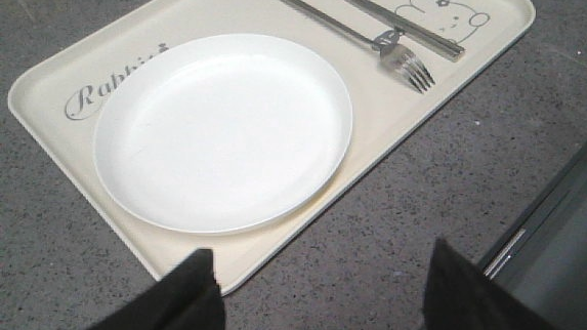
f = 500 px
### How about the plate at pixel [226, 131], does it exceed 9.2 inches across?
No

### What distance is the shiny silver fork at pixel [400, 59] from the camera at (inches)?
15.5 inches

